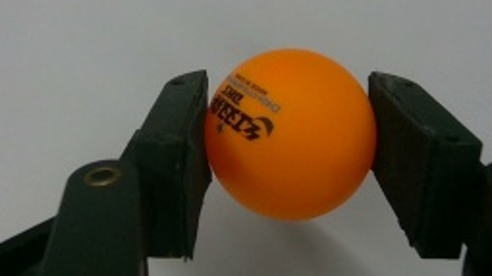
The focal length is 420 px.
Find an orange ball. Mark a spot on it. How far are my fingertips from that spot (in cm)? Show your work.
Where the fingertips would meet: pixel (286, 112), depth ≈ 11.2 cm
Orange ball: pixel (290, 130), depth ≈ 8.2 cm
Forward = object depth - fingertip depth = 8.2 - 11.2 = -3.0 cm
Right of the fingertips ≈ -0.2 cm
Down from the fingertips ≈ 0.1 cm
Total distance = sqrt(forward^2 + right^2 + down^2) = sqrt((-3.0)^2 + (-0.2)^2 + 0.1^2) = 3.0 cm
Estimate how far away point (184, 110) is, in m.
0.085
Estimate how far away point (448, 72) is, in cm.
17.0
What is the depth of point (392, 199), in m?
0.086
